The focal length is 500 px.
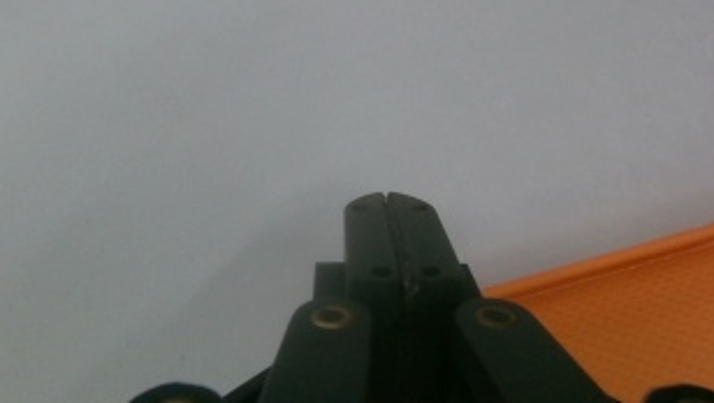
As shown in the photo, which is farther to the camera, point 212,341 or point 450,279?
point 212,341

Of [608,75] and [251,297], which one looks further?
[608,75]

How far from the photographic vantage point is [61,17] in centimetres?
14.3

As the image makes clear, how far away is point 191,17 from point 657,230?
138 millimetres

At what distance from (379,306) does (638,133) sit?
0.10 metres

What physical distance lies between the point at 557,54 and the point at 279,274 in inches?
4.03

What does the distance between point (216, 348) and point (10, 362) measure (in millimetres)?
43

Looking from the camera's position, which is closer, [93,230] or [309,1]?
[93,230]

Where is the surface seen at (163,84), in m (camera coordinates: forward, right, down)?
(0.135, -0.053, -0.032)

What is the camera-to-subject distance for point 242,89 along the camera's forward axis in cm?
13.5

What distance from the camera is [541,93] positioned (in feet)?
0.46

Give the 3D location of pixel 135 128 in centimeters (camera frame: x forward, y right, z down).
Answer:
(12.8, -5.7, -1.9)

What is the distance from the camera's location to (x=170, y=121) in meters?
0.13

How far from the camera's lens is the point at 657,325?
0.11 m

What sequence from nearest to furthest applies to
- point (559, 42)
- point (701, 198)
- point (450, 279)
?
1. point (450, 279)
2. point (701, 198)
3. point (559, 42)

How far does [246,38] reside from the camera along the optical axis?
144 millimetres

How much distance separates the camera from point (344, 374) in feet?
0.17

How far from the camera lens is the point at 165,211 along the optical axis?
118 millimetres

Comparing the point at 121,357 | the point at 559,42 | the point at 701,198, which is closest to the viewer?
the point at 121,357

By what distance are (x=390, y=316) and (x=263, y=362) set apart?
4.6 cm

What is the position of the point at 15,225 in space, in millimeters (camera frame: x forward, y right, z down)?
(114, -80, 6)

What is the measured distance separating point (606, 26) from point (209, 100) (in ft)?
0.39

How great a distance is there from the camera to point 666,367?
0.10 metres
